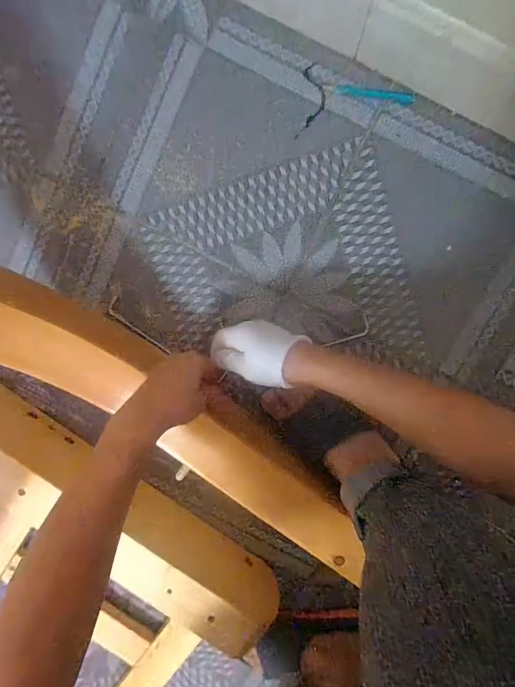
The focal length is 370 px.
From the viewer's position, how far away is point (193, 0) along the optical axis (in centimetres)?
44.9

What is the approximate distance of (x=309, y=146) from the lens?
0.469 m

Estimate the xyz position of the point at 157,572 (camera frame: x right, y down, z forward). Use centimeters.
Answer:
(-12.7, 29.1, 46.5)

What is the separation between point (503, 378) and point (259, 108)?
477mm

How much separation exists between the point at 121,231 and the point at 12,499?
1.216 ft

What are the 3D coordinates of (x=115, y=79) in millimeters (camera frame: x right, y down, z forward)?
(-184, -341, 472)

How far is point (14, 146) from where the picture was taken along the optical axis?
0.499 meters

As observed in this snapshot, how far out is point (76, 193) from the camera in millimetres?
501

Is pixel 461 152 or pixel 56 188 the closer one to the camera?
pixel 461 152

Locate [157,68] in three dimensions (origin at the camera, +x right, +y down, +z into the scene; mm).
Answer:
(-128, -352, 467)

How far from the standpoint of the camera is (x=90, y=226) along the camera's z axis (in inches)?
19.99

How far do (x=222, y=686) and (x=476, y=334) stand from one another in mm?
675

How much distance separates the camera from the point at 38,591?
0.245 meters

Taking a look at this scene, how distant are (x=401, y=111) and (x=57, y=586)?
589mm

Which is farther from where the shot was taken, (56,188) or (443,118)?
(56,188)

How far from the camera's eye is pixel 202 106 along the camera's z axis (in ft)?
1.548

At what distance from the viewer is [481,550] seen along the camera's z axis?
0.282 meters

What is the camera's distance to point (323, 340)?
50.3cm

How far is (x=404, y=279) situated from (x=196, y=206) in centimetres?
29.4

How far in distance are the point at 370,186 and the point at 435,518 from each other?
1.261ft
